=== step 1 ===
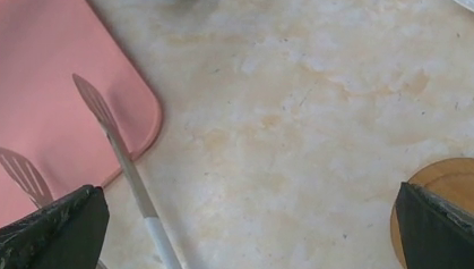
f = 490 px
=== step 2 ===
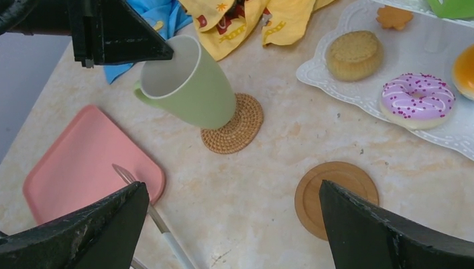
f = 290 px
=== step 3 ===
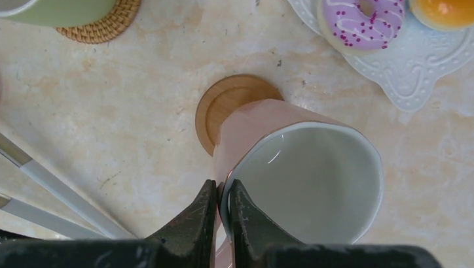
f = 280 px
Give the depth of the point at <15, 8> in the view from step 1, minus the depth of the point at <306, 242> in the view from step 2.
23.1 centimeters
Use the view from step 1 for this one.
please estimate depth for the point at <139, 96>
43.4 centimeters
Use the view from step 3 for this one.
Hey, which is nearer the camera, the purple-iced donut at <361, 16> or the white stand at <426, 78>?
the purple-iced donut
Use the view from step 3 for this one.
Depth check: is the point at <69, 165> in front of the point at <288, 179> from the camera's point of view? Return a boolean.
false
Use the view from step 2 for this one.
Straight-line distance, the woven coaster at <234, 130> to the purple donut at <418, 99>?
22.9 centimeters
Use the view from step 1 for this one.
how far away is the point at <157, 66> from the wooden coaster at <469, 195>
27.8 centimeters
